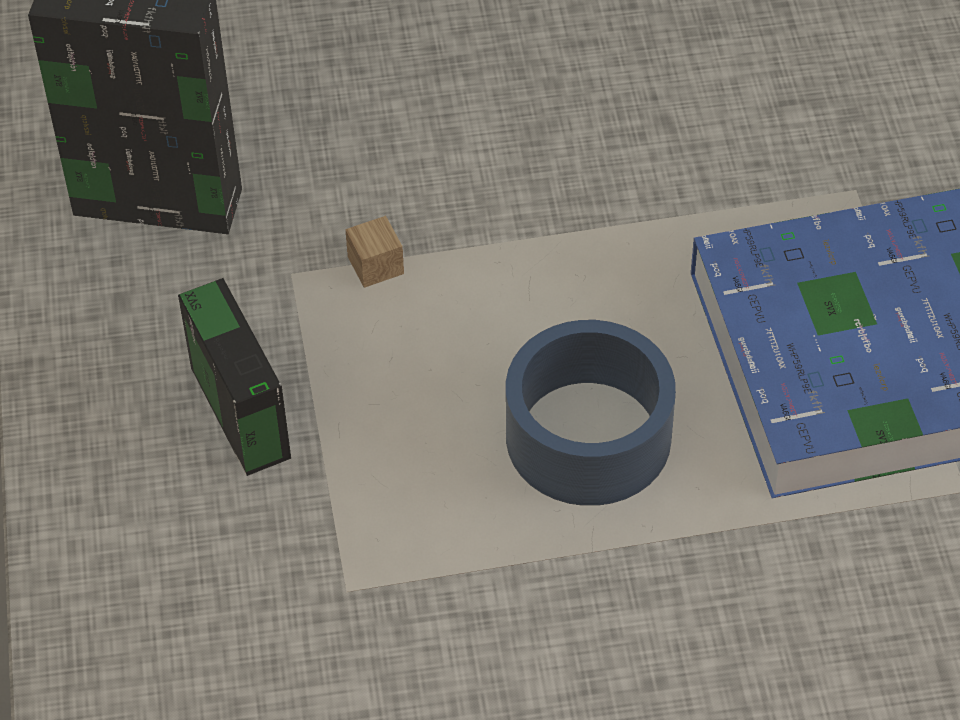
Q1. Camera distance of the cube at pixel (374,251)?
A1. 1.43 meters

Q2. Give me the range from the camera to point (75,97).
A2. 1.39 meters

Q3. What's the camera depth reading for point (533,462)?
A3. 1.34 meters

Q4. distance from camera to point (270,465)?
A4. 1.36 meters

